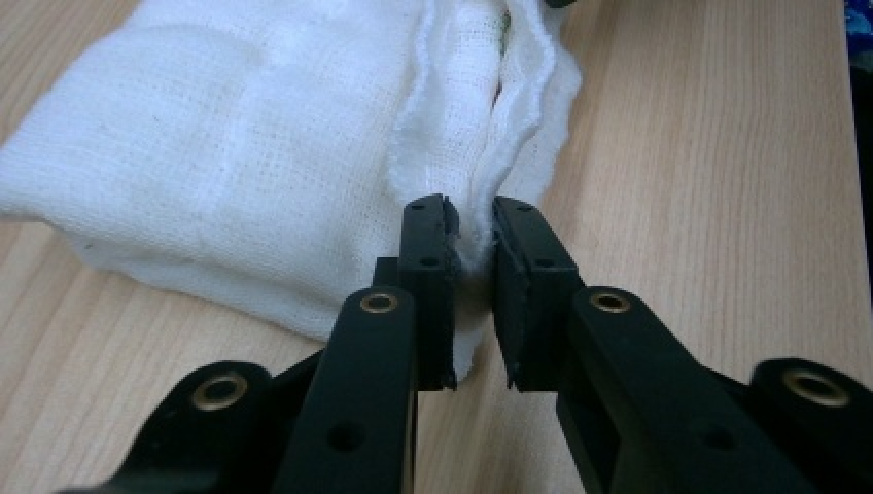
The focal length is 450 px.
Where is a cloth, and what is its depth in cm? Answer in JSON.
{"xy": [223, 153], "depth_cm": 9.5}
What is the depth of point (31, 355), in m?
0.118
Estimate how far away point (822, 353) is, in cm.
11.8
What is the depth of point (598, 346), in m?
0.063
